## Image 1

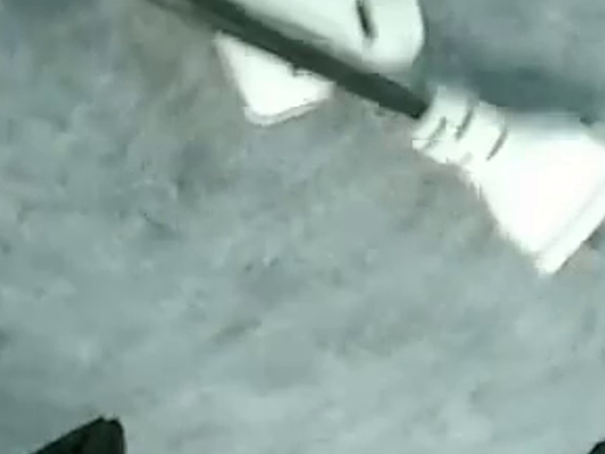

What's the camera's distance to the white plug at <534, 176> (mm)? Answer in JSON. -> {"answer_mm": 161}
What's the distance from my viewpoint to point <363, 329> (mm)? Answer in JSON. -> {"answer_mm": 181}
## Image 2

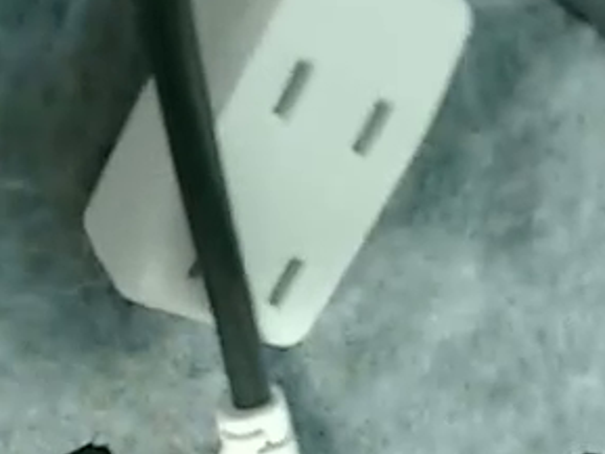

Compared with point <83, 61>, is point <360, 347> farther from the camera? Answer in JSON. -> {"answer": true}
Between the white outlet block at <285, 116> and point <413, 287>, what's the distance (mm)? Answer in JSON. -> {"answer_mm": 48}
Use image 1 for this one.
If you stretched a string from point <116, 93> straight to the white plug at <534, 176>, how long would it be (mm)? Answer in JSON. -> {"answer_mm": 71}
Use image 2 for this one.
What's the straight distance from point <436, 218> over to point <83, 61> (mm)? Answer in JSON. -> {"answer_mm": 58}
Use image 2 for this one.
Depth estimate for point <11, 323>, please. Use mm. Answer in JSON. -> {"answer_mm": 124}
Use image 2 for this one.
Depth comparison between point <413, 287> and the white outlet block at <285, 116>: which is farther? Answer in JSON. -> {"answer": "point <413, 287>"}
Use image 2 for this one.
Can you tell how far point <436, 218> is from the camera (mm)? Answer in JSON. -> {"answer_mm": 145}
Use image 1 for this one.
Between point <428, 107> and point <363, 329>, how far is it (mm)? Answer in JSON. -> {"answer_mm": 46}
